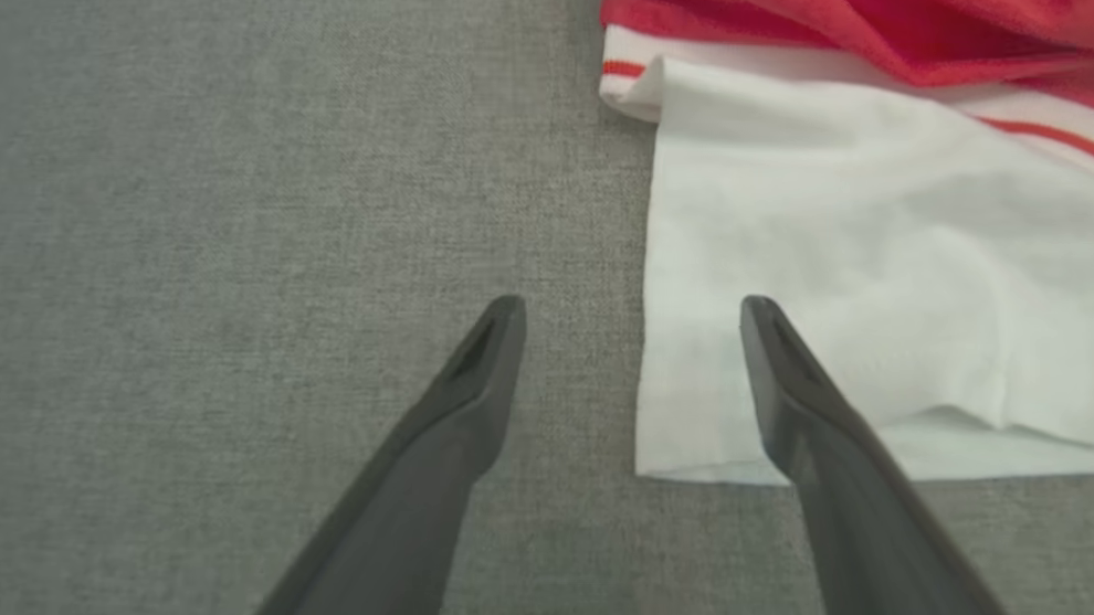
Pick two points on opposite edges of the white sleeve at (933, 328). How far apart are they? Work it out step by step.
Physical size ≈ 8.0 cm
Opposite edges: (927, 480), (944, 106)
Apparent size = √((944 - 927)² + (480 - 106)²) = 374 px
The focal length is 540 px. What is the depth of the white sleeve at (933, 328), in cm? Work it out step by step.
Distance = focal length · physical size / apparent size = 540 · 8.0 / 374 = 11.6 cm
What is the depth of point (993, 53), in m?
0.119
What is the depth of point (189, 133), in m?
0.137
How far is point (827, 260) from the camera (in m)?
0.117
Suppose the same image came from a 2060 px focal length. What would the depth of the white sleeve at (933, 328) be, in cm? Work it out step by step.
Distance = focal length · physical size / apparent size = 2060 · 8.0 / 374 = 44.1 cm
